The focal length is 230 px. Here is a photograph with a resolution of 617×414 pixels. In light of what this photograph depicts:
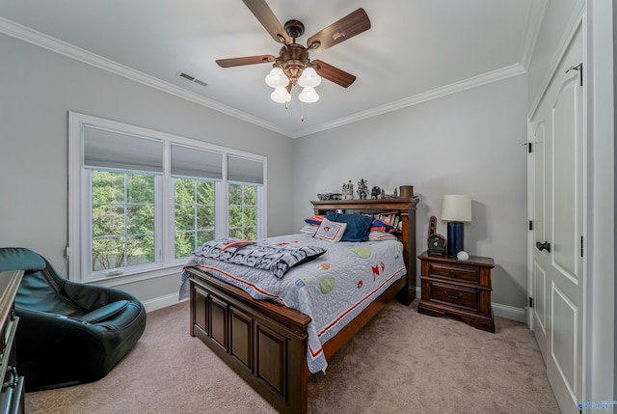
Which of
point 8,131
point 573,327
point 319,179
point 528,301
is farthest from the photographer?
point 319,179

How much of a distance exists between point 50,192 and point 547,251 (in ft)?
13.9

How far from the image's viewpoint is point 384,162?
11.4 ft

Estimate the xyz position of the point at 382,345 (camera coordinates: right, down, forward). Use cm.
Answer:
(67, 125, 205)

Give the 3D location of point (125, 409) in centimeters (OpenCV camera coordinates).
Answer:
(-113, 126, 141)

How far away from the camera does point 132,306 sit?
6.69ft

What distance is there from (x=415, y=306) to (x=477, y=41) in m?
2.88

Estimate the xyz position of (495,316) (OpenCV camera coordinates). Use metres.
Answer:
(2.15, 1.26, 2.61)

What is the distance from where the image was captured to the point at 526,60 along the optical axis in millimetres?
2305

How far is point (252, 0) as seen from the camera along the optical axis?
1290 millimetres

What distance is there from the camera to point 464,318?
2377mm

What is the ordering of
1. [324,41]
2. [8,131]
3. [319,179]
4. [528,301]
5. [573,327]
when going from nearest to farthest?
1. [573,327]
2. [324,41]
3. [8,131]
4. [528,301]
5. [319,179]

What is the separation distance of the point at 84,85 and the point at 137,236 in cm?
168

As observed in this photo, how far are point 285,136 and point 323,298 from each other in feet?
12.3

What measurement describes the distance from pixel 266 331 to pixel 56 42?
3.21 m

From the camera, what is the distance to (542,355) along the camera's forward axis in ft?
6.00

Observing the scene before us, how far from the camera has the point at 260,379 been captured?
1.50 m

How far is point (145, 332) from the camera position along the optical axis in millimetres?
2277

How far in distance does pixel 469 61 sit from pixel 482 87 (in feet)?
1.59

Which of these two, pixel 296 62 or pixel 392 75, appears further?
pixel 392 75

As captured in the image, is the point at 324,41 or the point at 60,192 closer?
the point at 324,41

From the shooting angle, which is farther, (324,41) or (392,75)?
(392,75)

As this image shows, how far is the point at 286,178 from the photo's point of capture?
459 cm
